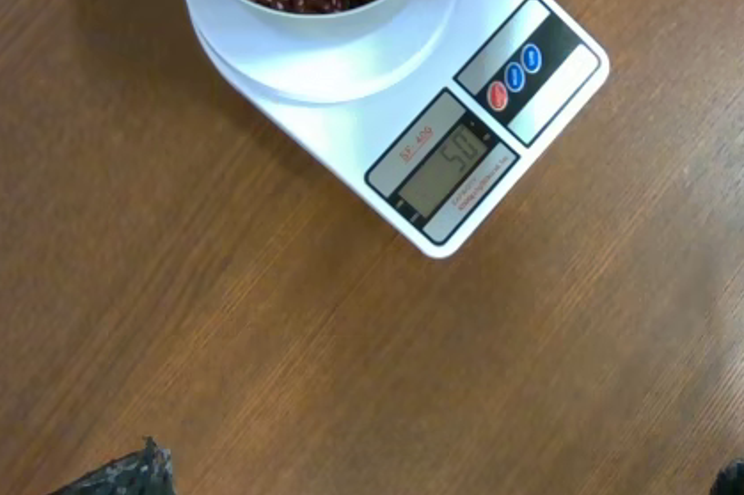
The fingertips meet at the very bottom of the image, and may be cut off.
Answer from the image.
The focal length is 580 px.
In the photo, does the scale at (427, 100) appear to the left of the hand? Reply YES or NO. YES
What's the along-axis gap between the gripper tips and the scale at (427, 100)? 24.9 cm
